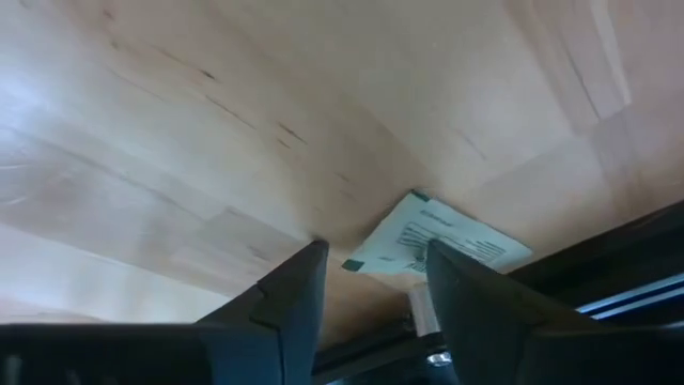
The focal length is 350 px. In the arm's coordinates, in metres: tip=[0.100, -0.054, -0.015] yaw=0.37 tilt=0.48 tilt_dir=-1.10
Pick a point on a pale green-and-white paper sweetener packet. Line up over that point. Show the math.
Pale green-and-white paper sweetener packet: at (410, 230)
Spot straight below the gripper: (376, 248)
Error right in the picture ≈ 0.010 m
Error up in the picture ≈ 0.009 m
Picture right, in the arm's axes = (cos(yaw), sin(yaw)) = (cos(0.37), sin(0.37)) = (0.932, 0.362)
Picture up, in the arm's axes = (-sin(yaw), cos(yaw)) = (-0.362, 0.932)
Move = error right × picture right + error up × picture up = 0.010 × (0.932, 0.362) + 0.009 × (-0.362, 0.932) = (0.006, 0.012) m
Goal = tip + move = (0.100, -0.054) + (0.006, 0.012) = (0.106, -0.042) m
Distance to move = √(0.006² + 0.012²) = 0.013 m
Lined up already (within 0.02 m)? 0.013 < 0.02, so yes
